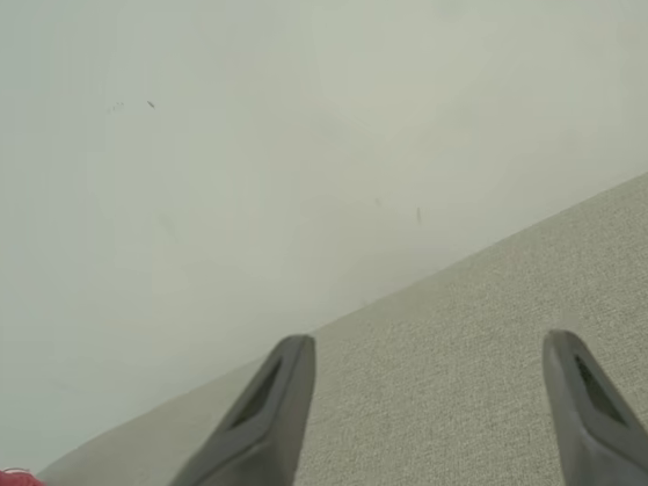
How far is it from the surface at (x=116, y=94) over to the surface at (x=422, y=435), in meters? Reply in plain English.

The distance of the surface at (x=116, y=94) from the surface at (x=422, y=435) is about 0.552 metres.

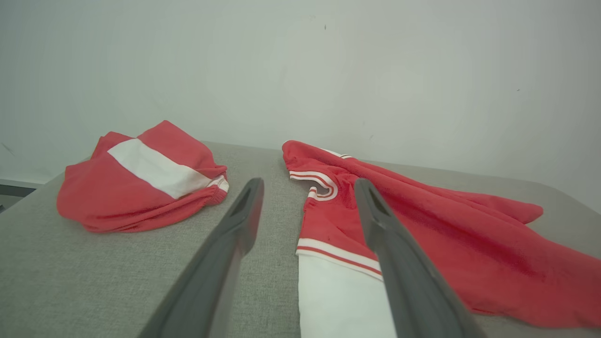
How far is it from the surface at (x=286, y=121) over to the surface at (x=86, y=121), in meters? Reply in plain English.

The distance of the surface at (x=286, y=121) from the surface at (x=86, y=121) is about 0.555 metres.

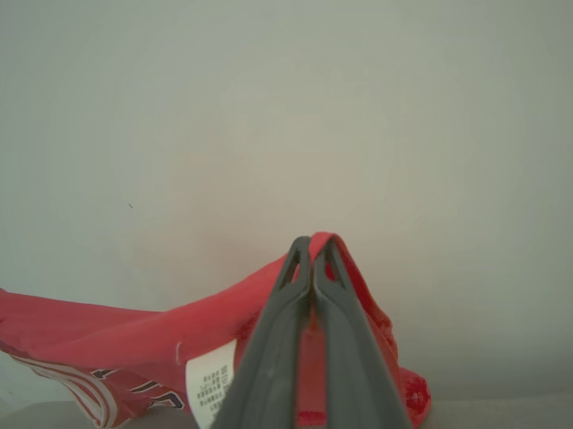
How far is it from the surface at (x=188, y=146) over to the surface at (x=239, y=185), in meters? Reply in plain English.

The distance of the surface at (x=188, y=146) from the surface at (x=239, y=185) is about 0.081 metres.

